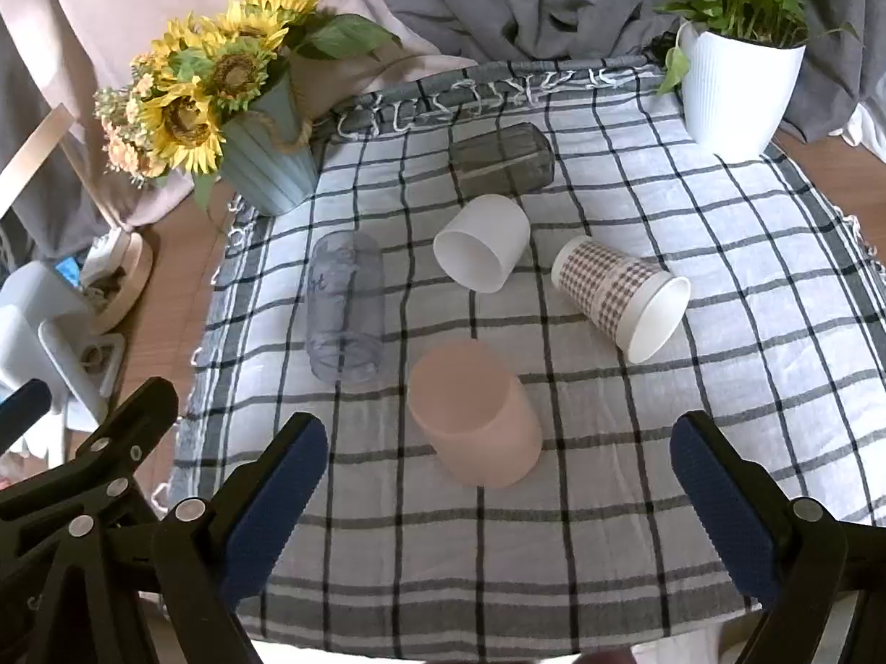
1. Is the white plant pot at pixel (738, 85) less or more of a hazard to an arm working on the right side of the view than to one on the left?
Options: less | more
more
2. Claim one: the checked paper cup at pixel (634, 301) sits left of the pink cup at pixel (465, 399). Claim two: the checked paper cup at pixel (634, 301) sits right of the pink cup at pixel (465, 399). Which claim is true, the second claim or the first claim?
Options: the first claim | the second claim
the second claim
